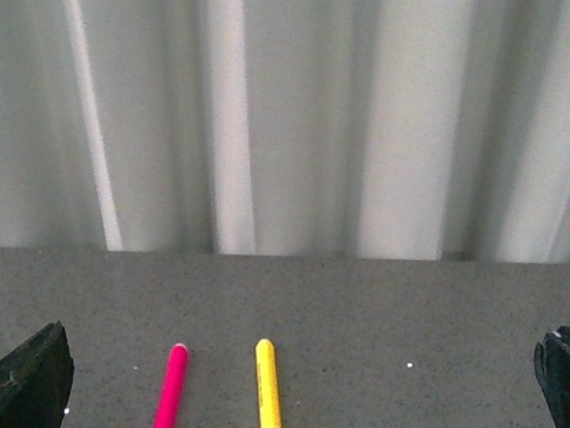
Q1. Compare the depth of the surface at column 6, row 208 and the surface at column 49, row 395; which is closer to the camera?
A1. the surface at column 49, row 395

Q2. i need the depth for the surface at column 382, row 206
A2. around 633 mm

Q3. From where this photo was taken, how far away is the surface at column 455, row 101?
A3. around 552 mm

Q4. Find the distance between the surface at column 157, row 184 and the camera.
A4. around 639 mm

Q5. depth from camera for the surface at column 417, row 119
A5. around 567 mm

Q6. How far into the scene is the surface at column 345, row 119, counting from the camera?
A6. around 619 mm

Q7. Judging from the image, how far is the surface at column 417, row 119 from the surface at column 345, row 119?
A7. around 83 mm

Q8. What's the 3D distance the surface at column 49, row 395 to the surface at column 382, row 206?
A8. around 564 mm

